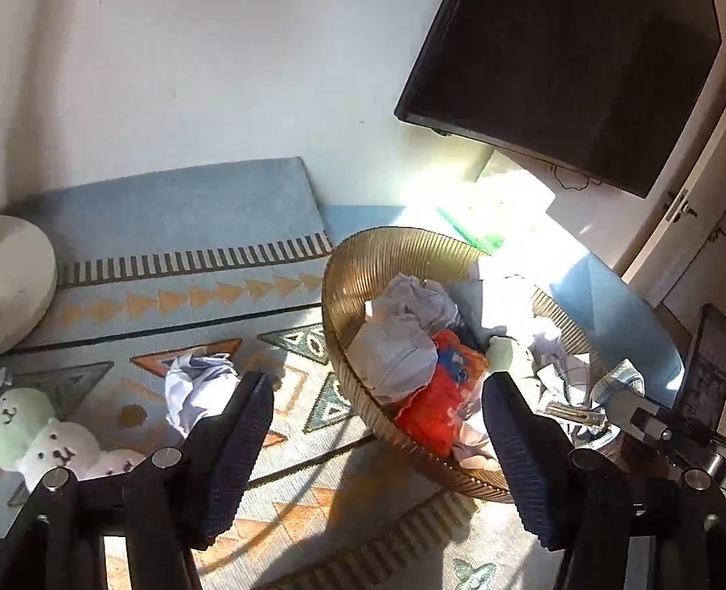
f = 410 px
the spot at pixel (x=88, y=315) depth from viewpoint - 0.254 metres
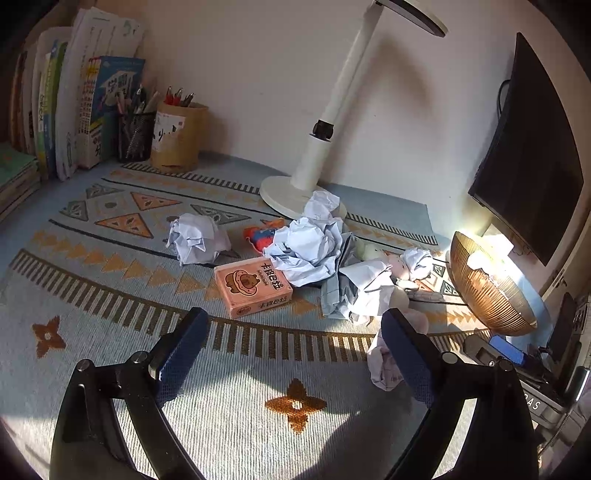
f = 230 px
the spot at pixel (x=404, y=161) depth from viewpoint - 0.457 metres
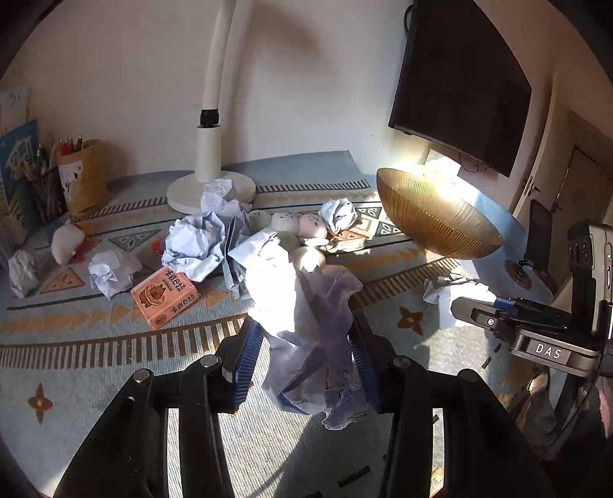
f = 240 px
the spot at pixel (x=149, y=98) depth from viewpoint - 0.292 metres
